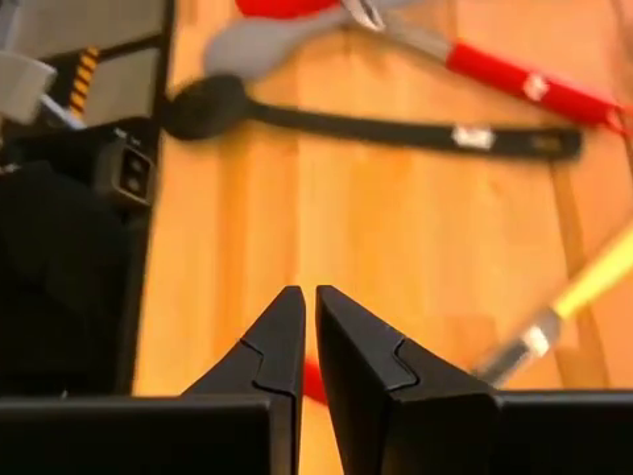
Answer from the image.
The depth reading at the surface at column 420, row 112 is 33.7 cm.
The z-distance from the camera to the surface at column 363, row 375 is 7.1 cm.
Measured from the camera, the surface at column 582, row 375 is 26.3 cm away.
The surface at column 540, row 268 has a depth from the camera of 28.5 cm.
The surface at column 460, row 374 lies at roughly 6.7 cm from the camera.
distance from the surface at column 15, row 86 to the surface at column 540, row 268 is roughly 70.2 cm
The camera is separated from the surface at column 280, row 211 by 34.6 cm.
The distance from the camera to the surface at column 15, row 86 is 58.8 cm.
